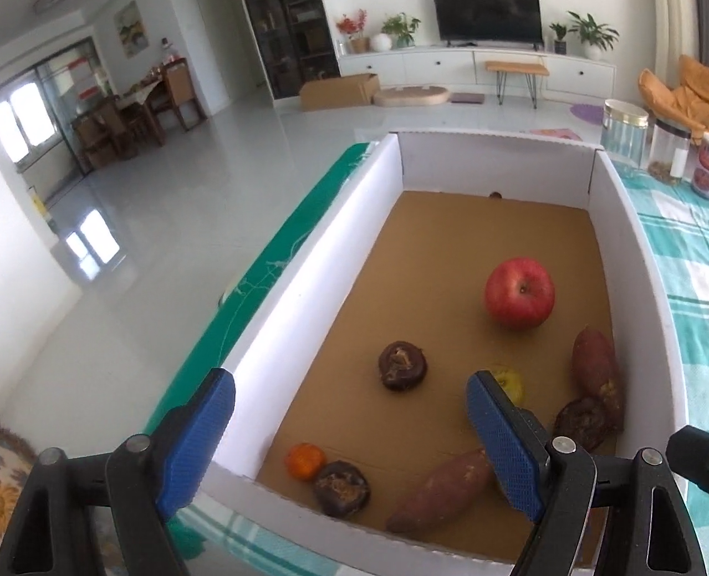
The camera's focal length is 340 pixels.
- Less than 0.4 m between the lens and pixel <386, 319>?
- Yes.
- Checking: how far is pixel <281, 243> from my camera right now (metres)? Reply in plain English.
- The camera's distance to pixel <281, 243> comes out to 0.457 m.
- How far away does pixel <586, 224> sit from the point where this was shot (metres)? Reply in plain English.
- Along the camera's viewing axis, pixel <586, 224> is 0.373 m out.
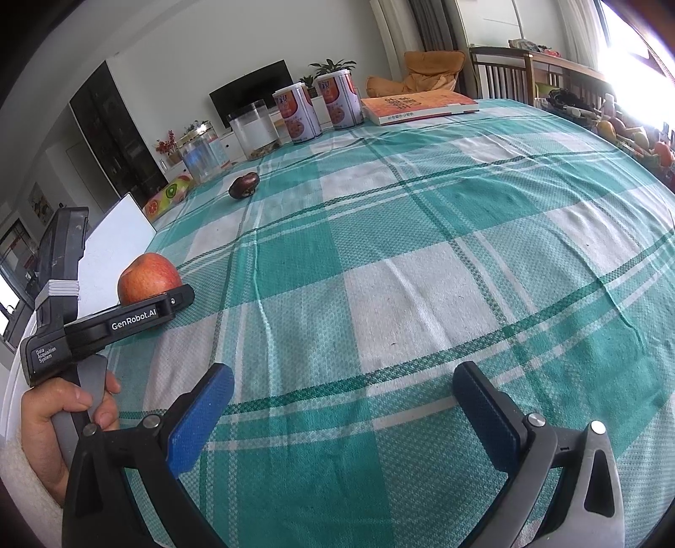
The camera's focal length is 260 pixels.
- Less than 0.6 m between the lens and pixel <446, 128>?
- Yes.
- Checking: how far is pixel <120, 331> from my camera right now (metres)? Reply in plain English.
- The camera's distance to pixel <120, 331> comes out to 0.118 m.
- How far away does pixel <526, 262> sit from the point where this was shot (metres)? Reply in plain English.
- Along the camera's viewing axis, pixel <526, 262> is 0.136 m out.
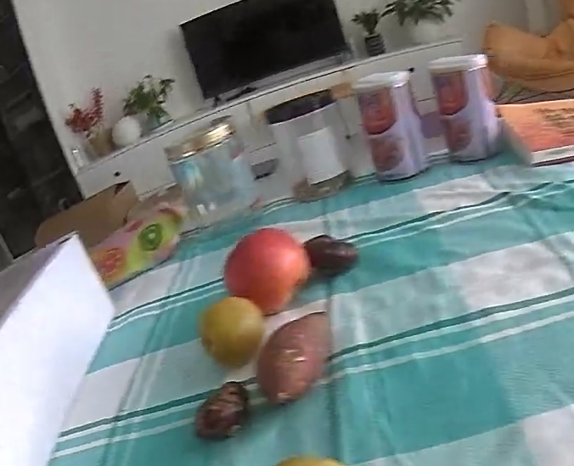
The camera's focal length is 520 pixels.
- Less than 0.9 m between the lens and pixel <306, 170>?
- Yes.
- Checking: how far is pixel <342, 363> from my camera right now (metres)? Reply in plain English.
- The camera's distance to pixel <342, 363> comes out to 0.325 m.
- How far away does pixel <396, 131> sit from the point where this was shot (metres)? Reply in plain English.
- Along the camera's viewing axis, pixel <396, 131> is 0.560 m out.
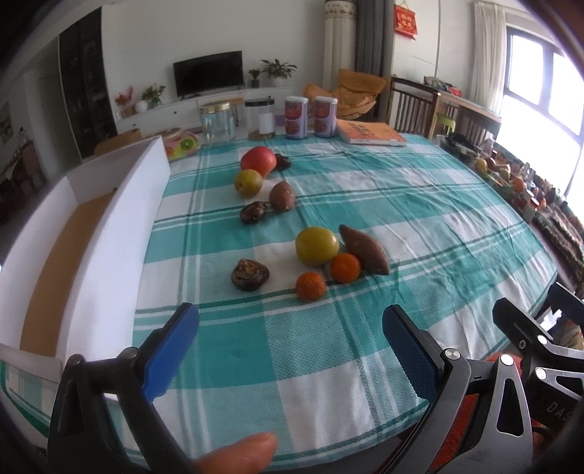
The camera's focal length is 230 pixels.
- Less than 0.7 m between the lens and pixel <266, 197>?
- Yes.
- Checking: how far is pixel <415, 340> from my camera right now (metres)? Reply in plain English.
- The camera's distance to pixel <415, 340> comes out to 0.075 m.
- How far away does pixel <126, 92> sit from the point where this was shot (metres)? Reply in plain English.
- Along the camera's viewing axis, pixel <126, 92> is 1.841 m out.
